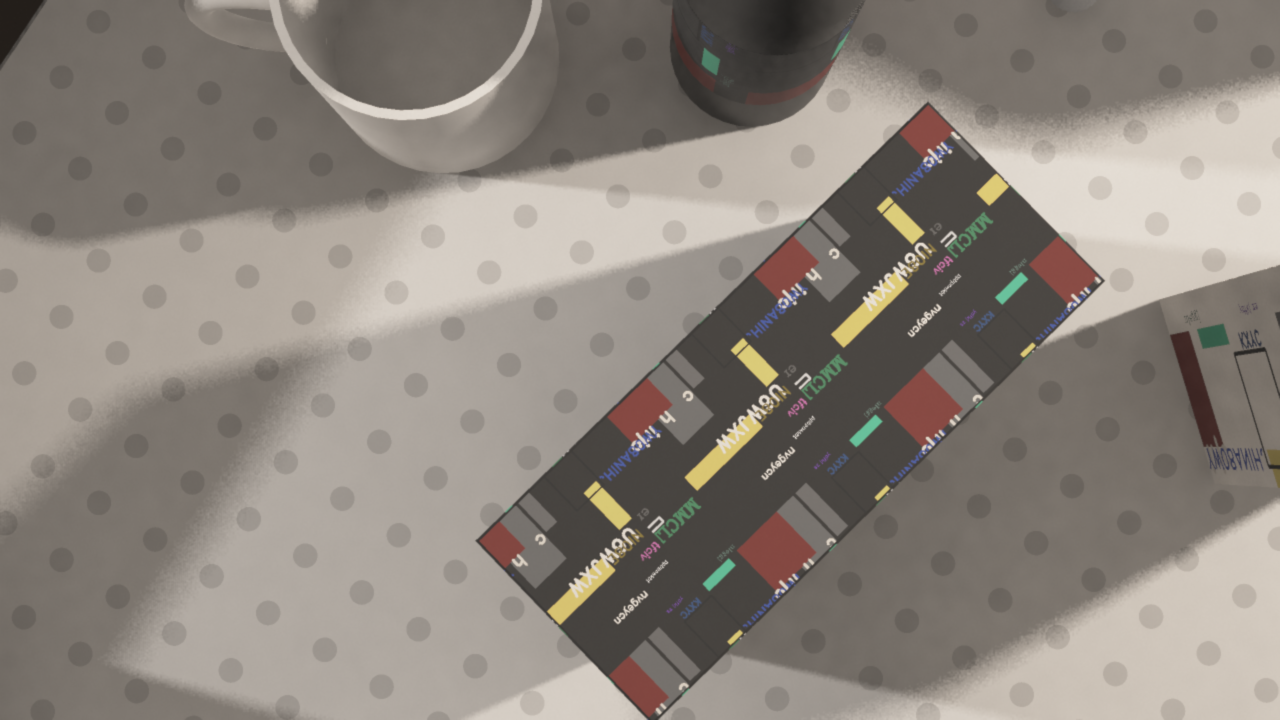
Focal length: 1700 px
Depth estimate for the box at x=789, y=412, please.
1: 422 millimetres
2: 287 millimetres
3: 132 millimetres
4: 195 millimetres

1

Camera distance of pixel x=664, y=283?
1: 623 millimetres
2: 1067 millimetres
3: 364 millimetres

1

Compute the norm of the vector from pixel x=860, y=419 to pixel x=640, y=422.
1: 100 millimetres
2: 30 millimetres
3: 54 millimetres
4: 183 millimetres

3

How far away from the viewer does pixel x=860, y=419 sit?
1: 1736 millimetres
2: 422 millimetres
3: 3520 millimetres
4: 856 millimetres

2

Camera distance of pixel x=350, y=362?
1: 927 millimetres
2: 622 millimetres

2

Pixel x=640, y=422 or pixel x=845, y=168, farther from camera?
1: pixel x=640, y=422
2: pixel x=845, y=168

2

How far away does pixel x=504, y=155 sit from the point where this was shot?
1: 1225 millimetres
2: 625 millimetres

2

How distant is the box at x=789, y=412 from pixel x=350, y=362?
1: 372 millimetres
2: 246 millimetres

2

